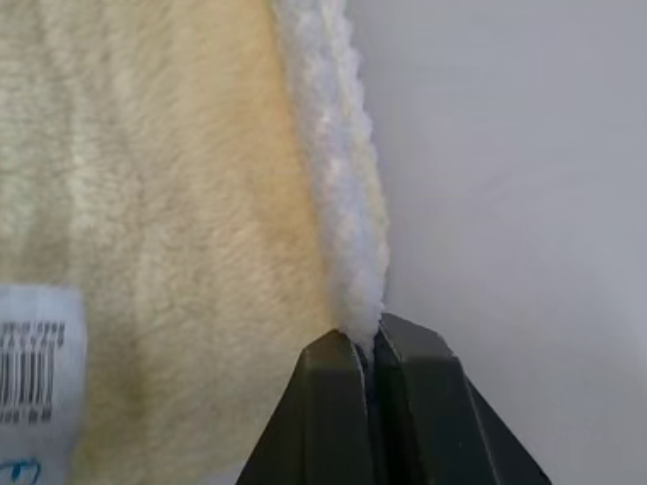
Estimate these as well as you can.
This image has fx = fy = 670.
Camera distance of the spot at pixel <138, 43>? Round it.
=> 12cm
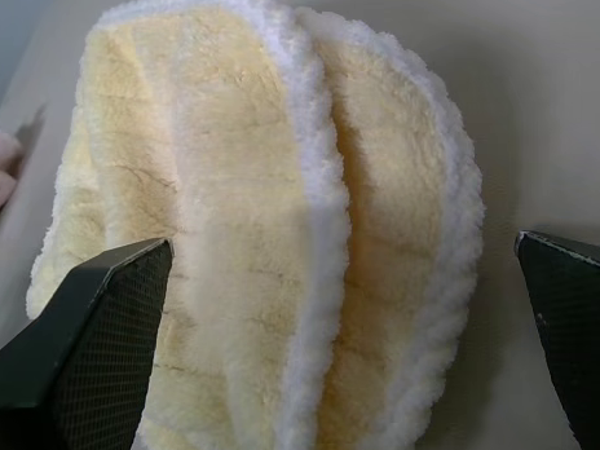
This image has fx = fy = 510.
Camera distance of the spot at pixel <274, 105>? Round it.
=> 10cm
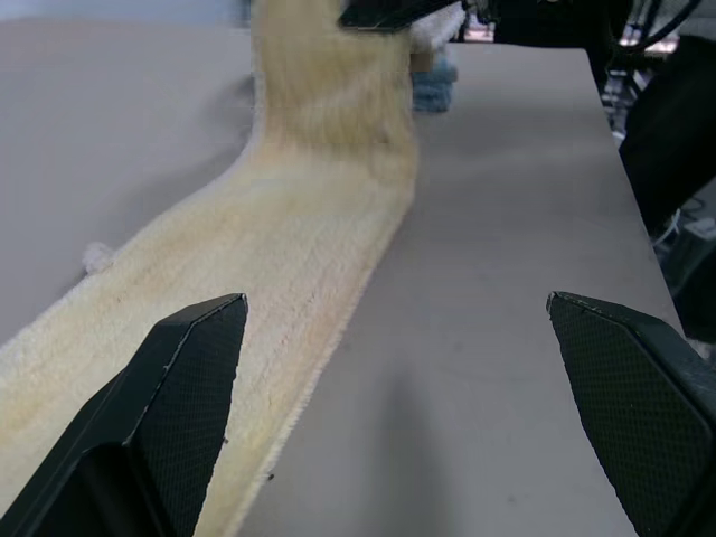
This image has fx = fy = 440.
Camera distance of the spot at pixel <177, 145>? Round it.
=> 32cm
